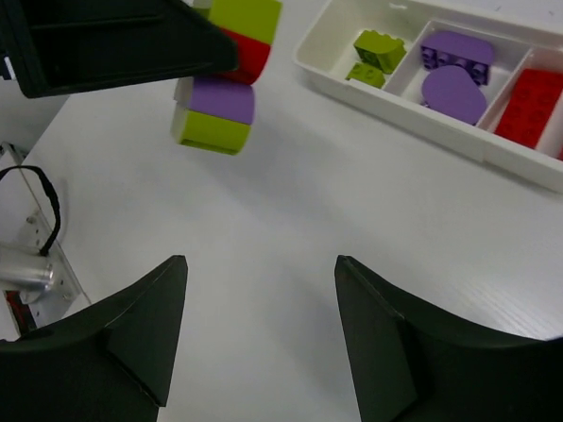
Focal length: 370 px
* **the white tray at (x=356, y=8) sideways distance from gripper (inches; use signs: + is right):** 4
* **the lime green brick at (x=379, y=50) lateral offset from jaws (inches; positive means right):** 4
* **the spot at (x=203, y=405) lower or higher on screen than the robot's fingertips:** lower
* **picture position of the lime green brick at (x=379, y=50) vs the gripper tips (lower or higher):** higher
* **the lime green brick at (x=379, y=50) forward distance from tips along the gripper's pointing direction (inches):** 11
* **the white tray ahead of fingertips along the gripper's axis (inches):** 13
